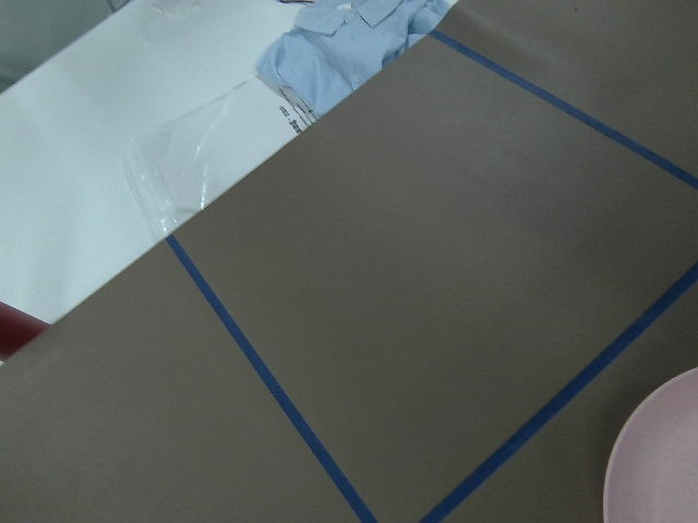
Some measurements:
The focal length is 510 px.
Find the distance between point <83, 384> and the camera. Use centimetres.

51 cm

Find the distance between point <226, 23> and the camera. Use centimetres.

87 cm

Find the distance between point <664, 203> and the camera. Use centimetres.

45 cm

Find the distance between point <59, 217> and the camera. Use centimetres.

75 cm

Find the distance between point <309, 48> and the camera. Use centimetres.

77 cm

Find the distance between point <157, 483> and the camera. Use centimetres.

44 cm

